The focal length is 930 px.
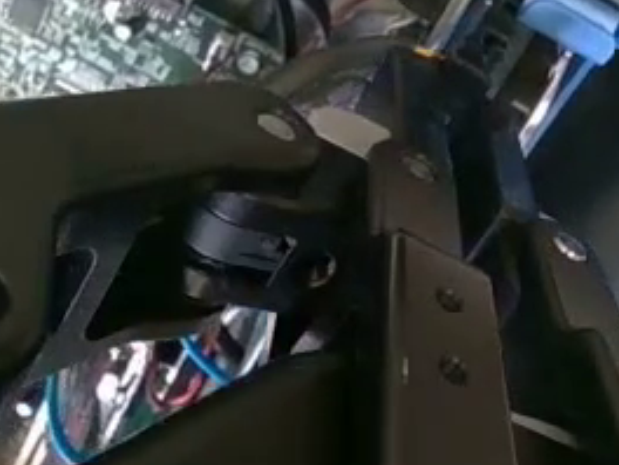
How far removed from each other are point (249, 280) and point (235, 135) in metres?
0.018

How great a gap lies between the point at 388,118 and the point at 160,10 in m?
0.188

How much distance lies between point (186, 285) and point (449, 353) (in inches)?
1.44

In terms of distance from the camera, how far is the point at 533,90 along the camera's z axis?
0.163 metres

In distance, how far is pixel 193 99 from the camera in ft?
0.356

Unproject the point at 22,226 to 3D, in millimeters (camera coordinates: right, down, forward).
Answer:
(-24, -1, 81)

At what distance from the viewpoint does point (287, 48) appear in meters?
0.304

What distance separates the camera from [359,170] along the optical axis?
119 millimetres

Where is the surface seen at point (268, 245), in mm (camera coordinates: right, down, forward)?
(-5, 1, 110)

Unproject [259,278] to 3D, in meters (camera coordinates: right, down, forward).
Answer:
(-0.006, 0.005, 0.113)

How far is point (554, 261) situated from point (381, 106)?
3.5 cm

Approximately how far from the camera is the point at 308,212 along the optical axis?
4.33 inches

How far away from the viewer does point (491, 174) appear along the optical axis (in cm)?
13.3

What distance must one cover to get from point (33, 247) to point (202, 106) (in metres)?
0.034

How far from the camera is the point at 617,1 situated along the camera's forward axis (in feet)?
0.483

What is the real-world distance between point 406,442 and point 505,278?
0.050m

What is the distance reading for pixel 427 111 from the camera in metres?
0.138

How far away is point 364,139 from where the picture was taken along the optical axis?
0.409 ft
